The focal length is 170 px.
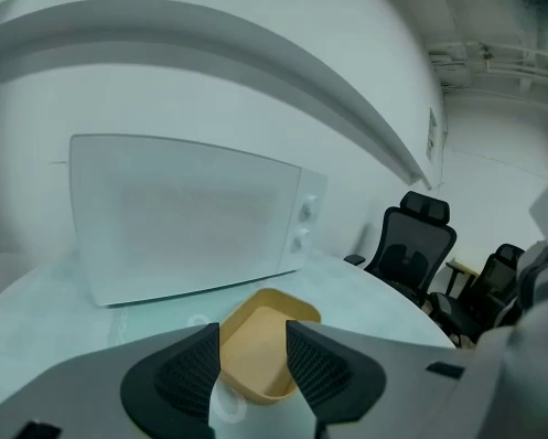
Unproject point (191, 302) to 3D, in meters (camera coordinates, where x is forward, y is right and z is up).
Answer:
(0.241, -0.141, -0.142)

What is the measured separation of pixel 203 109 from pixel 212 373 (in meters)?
0.668

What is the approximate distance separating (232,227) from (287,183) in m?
0.130

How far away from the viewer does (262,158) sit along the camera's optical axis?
0.862 ft

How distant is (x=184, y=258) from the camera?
22.6 cm

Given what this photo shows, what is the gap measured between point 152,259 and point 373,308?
0.458 metres

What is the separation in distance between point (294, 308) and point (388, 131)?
1.231m

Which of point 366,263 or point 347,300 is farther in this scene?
point 366,263

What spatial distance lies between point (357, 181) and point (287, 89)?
0.715 meters

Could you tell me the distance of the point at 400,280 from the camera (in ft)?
3.128

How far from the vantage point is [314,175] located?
0.350 metres

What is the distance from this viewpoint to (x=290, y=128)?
70.1 cm

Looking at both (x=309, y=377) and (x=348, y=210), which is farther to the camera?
(x=348, y=210)

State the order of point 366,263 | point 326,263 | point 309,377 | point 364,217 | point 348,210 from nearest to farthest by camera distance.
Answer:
point 309,377, point 326,263, point 348,210, point 364,217, point 366,263

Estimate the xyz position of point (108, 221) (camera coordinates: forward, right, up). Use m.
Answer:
(0.147, -0.200, 0.005)

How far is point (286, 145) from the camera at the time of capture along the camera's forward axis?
0.711m

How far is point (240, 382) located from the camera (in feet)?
0.367

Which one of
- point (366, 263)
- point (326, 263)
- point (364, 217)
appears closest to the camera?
point (326, 263)

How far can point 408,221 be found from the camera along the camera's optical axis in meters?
1.013

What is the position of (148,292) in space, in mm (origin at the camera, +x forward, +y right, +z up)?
(198, -194, -110)

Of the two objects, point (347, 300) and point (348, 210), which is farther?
point (348, 210)

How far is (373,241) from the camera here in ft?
4.857

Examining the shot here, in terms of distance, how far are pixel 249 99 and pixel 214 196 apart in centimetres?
54.6
